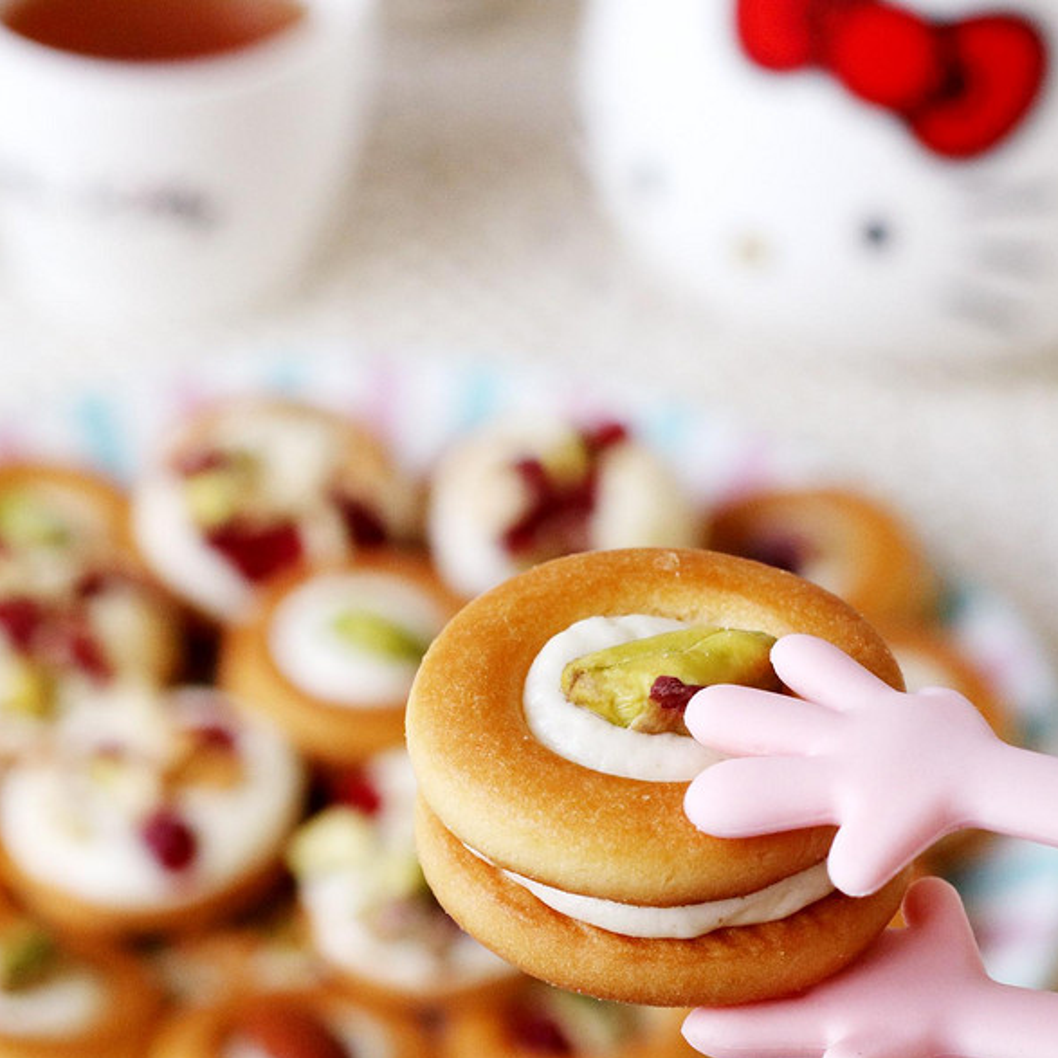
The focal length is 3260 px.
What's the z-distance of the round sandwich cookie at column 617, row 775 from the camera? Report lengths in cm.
29.3 cm or so.

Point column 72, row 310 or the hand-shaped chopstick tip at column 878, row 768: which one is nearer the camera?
I'd say the hand-shaped chopstick tip at column 878, row 768.

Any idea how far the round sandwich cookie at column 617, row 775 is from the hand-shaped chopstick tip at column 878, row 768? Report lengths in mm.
The distance is about 26 mm.

